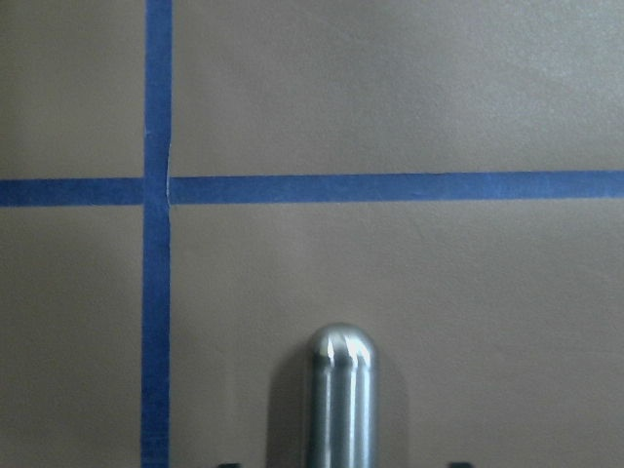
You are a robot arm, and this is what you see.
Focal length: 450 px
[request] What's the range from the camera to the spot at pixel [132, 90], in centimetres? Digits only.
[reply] 16.2
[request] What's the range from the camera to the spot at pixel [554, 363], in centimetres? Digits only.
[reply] 15.5
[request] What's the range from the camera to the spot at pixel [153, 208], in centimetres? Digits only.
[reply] 16.0
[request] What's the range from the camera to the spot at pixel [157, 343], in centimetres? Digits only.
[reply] 15.6
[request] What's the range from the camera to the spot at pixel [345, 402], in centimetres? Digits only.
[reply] 13.8
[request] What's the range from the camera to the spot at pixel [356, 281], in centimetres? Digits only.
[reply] 15.7
